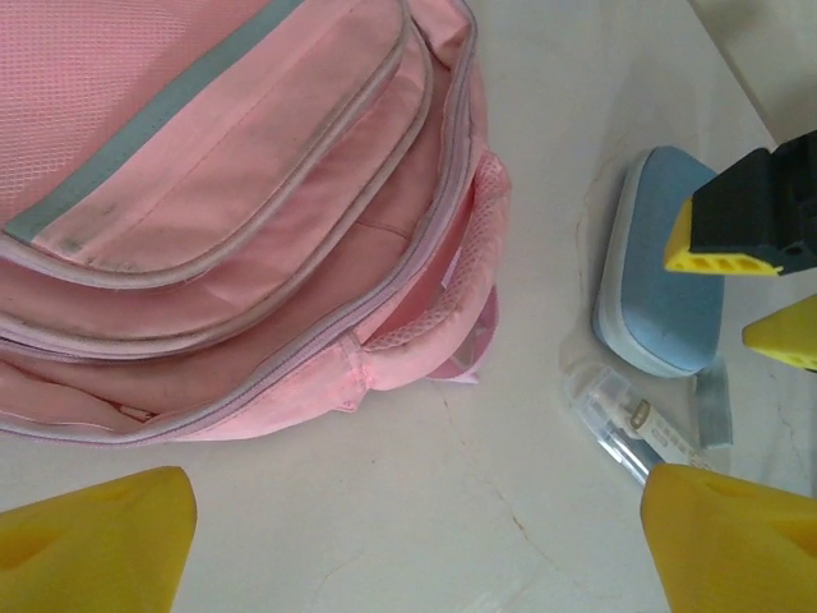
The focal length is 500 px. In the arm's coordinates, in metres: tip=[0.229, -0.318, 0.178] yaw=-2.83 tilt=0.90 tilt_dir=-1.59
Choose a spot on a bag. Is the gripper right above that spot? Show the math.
Bag: pixel (253, 190)
Going straight down, the gripper lands at: (287, 504)
Error right in the picture ≈ -0.033 m
Error up in the picture ≈ 0.112 m
Picture right, in the arm's axes = (cos(yaw), sin(yaw)) = (cos(-2.83), sin(-2.83)) = (-0.952, -0.307)
Picture up, in the arm's axes = (-sin(yaw), cos(yaw)) = (0.307, -0.952)
Move = error right × picture right + error up × picture up = -0.033 × (-0.952, -0.307) + 0.112 × (0.307, -0.952) = (0.066, -0.096) m
Target = tip + move = (0.229, -0.318) + (0.066, -0.096) = (0.295, -0.414) m
Length of the move = √(0.066² + (-0.096)²) = 0.116 m
Lined up (within 0.02 m)? 0.116 ≥ 0.02, so no
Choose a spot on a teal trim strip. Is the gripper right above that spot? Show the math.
Teal trim strip: pixel (236, 45)
Going straight down, the gripper lands at: (287, 504)
Error right in the picture ≈ -0.047 m
Error up in the picture ≈ 0.173 m
Picture right, in the arm's axes = (cos(yaw), sin(yaw)) = (cos(-2.83), sin(-2.83)) = (-0.952, -0.307)
Picture up, in the arm's axes = (-sin(yaw), cos(yaw)) = (0.307, -0.952)
Move = error right × picture right + error up × picture up = -0.047 × (-0.952, -0.307) + 0.173 × (0.307, -0.952) = (0.098, -0.150) m
Target = tip + move = (0.229, -0.318) + (0.098, -0.150) = (0.327, -0.468) m
Length of the move = √(0.098² + (-0.150)²) = 0.179 m
Lined up (within 0.02 m)? 0.179 ≥ 0.02, so no
